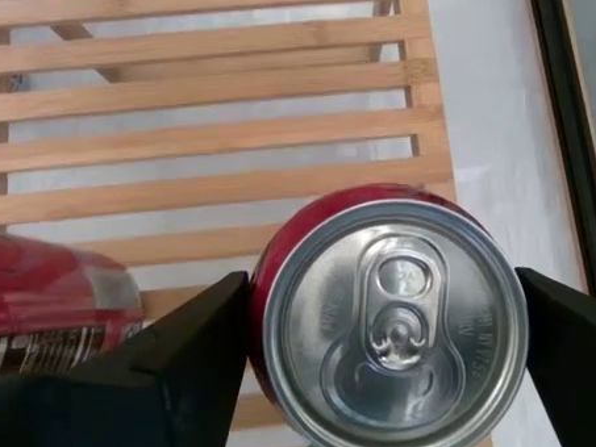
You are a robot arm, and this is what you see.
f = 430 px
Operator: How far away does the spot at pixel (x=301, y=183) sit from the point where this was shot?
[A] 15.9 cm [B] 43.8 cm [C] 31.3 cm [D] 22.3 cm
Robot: D
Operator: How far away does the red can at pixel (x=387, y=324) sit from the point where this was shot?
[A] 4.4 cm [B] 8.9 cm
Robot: B
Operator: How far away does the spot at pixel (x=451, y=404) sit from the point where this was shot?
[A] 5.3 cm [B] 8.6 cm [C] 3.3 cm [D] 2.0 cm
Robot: B
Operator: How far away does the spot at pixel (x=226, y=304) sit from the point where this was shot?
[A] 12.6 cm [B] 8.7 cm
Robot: B
